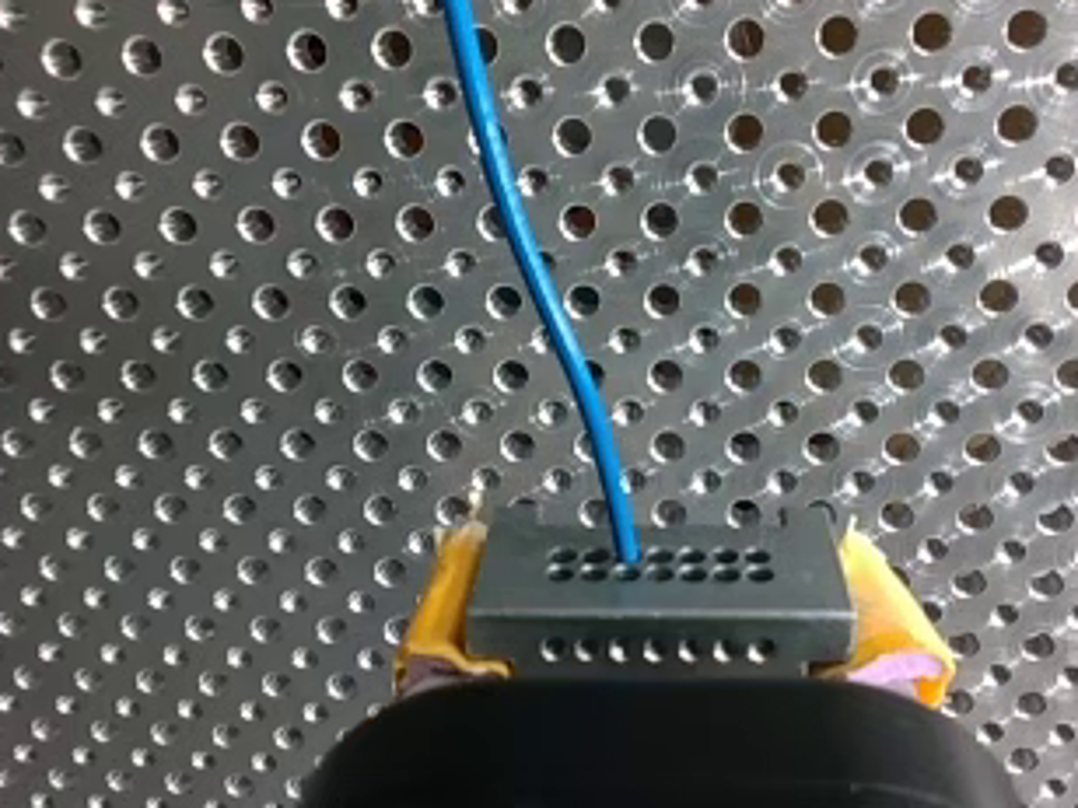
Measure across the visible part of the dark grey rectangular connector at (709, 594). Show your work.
Real span: about 4.1 cm
Opposite edges: (474, 591), (848, 596)
Span in the image = sqrt((848 - 474)^2 + (596 - 591)^2) = 374 px
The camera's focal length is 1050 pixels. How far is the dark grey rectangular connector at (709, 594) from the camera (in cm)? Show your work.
Depth = focal length * real span / span in the image = 1050 * 4.1 / 374 = 11.5 cm
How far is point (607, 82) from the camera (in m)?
0.241
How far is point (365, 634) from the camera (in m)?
0.309
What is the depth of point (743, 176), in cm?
24.6
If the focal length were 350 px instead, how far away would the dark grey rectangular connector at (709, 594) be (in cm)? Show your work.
Depth = focal length * real span / span in the image = 350 * 4.1 / 374 = 3.8 cm
